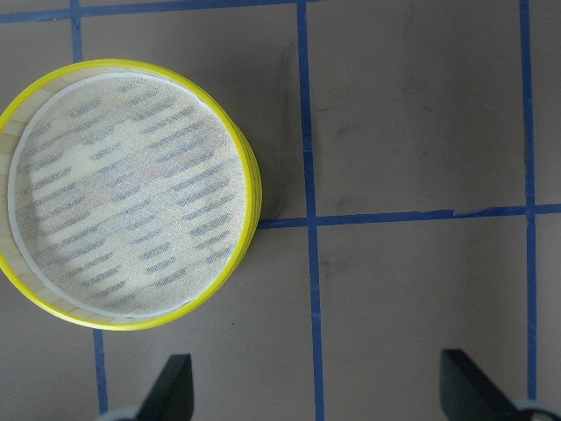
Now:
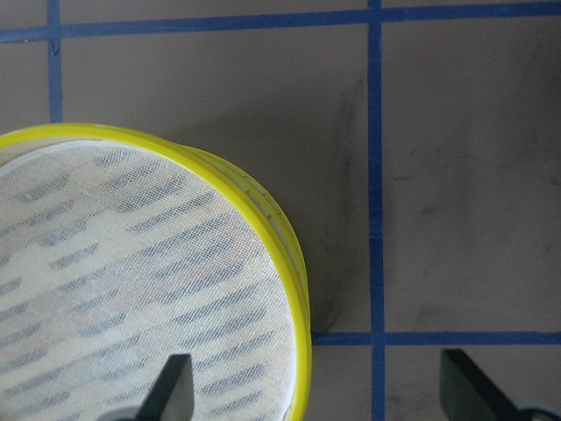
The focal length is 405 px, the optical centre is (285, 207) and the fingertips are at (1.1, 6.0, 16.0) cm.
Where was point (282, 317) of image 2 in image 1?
[239, 182]
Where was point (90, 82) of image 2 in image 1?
[103, 47]
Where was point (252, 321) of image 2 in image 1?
[221, 186]
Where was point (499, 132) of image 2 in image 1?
[387, 75]
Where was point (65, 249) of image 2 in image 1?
[100, 146]
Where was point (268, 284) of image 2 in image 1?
[230, 162]
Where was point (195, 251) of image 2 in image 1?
[183, 143]
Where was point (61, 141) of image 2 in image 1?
[96, 74]
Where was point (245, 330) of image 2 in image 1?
[217, 192]
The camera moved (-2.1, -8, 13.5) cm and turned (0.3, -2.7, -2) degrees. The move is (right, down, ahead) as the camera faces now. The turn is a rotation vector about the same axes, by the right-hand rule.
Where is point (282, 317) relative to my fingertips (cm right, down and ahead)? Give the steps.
Match in image 1: (239, 182)
Lens distortion: small
Without the rotation = (239, 182) rotated by (-0.3, 2.7, 2) degrees = (259, 183)
Parallax in y = 183 - 317 = -134 px
Pixels from centre = 183 - 207 = -24 px
Depth = (focal length × move down - pixels from centre × move ahead) / parallax = (405 × (-8) - (-24) × 13.5) / (-134) = (-3240 - (-324)) / (-134) = -2916 / (-134) = 21.8 cm
Right of the camera = (x - centre x) × depth / focal length = (282 - 285) × 21.8 / 405 = -0.2 cm
Down from the camera = (y - centre y) × depth / focal length = (317 - 207) × 21.8 / 405 = 5.9 cm
From the fingertips = (right, down, depth) - fingertips = (-0.2, 5.9, 21.8) - (1.1, 6.0, 16.0) = (-1.3, -0.1, 5.8) cm
Between the fingers? no
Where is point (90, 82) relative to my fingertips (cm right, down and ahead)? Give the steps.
Match in image 1: (103, 47)
Lens distortion: small
Without the rotation = (103, 47) rotated by (-0.3, 2.7, 2) degrees = (131, 47)
Parallax in x = 131 - 90 = 41 px
Pixels from centre = 131 - 285 = -154 px
Depth = (focal length × move right - pixels from centre × move ahead) / parallax = (405 × (-2.1) - (-154) × 13.5) / 41 = (-850.5 - (-2079)) / 41 = 1228.5 / 41 = 30.0 cm
Right of the camera = (x - centre x) × depth / focal length = (90 - 285) × 30.0 / 405 = -14.4 cm
Down from the camera = (y - centre y) × depth / focal length = (82 - 207) × 30.0 / 405 = -9.3 cm
From the fingertips = (right, down, depth) - fingertips = (-14.4, -9.3, 30.0) - (1.1, 6.0, 16.0) = (-15.5, -15.3, 14.0) cm
Between the fingers? no
